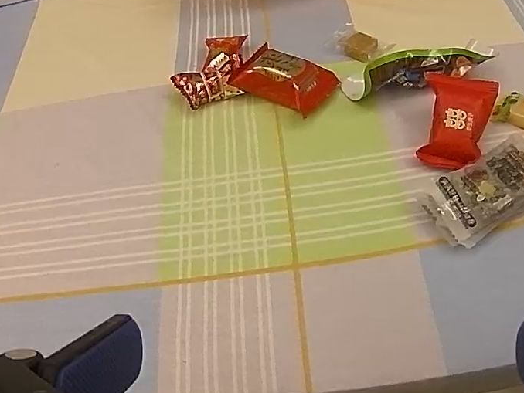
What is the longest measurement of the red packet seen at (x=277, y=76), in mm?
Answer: 63 mm.
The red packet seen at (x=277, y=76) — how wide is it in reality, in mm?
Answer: 35 mm.
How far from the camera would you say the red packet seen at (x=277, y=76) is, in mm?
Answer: 393 mm.
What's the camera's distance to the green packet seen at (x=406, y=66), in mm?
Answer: 397 mm.
